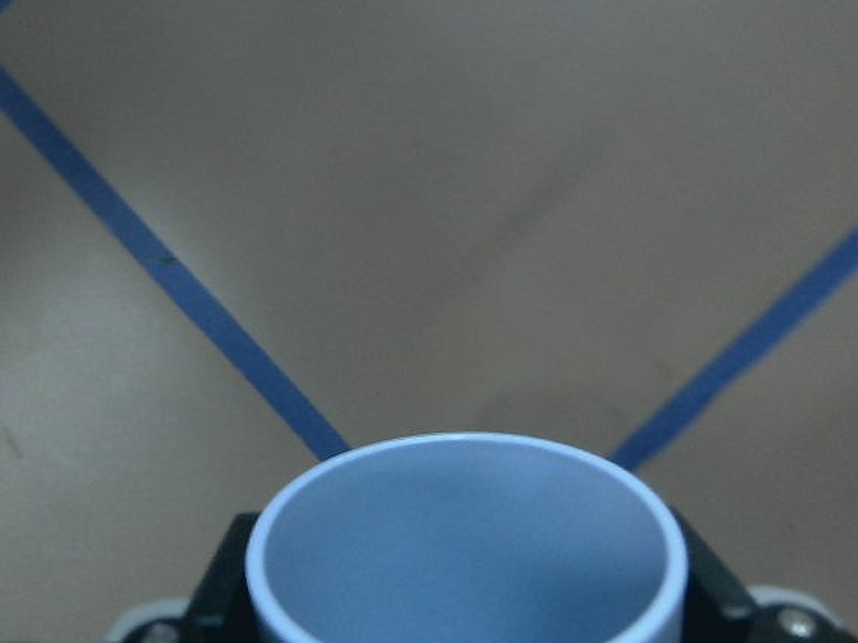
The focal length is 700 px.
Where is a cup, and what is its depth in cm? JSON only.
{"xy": [442, 537], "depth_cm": 16.1}
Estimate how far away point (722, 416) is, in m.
0.216
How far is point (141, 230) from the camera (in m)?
0.224
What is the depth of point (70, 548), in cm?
22.0
